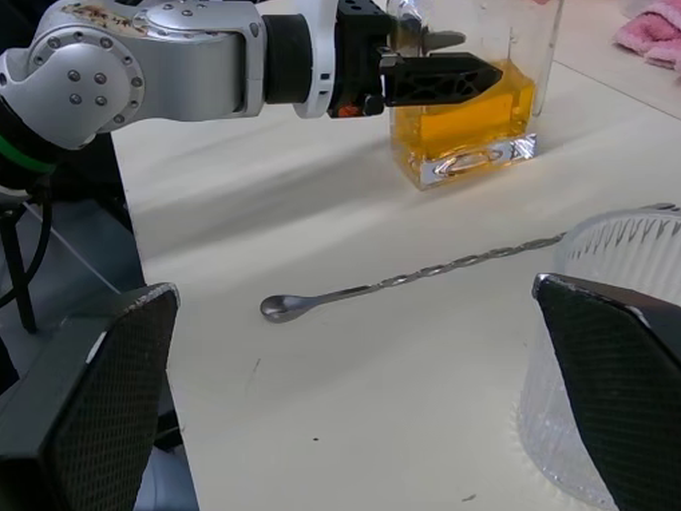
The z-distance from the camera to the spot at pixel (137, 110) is 27.0 cm.
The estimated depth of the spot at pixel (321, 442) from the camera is 23.9 cm.
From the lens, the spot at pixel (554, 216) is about 33.7 cm away.
